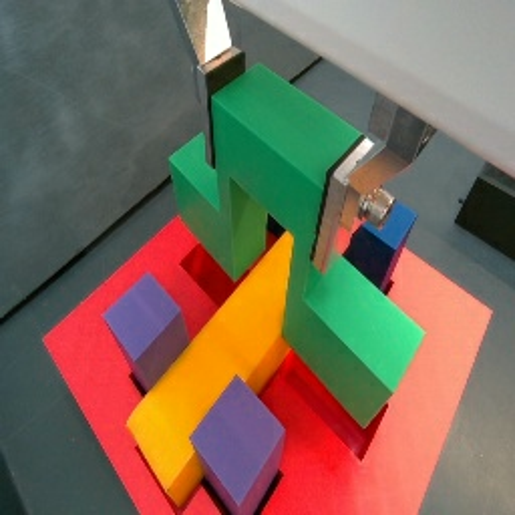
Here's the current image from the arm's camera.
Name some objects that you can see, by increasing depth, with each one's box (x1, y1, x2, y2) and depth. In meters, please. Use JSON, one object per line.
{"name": "purple block", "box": [191, 376, 286, 515], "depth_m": 0.134}
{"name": "purple block", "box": [103, 274, 189, 390], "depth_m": 0.163}
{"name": "red board", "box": [44, 219, 491, 515], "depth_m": 0.178}
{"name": "yellow block", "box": [127, 233, 292, 507], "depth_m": 0.189}
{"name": "blue block", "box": [344, 201, 416, 292], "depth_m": 0.197}

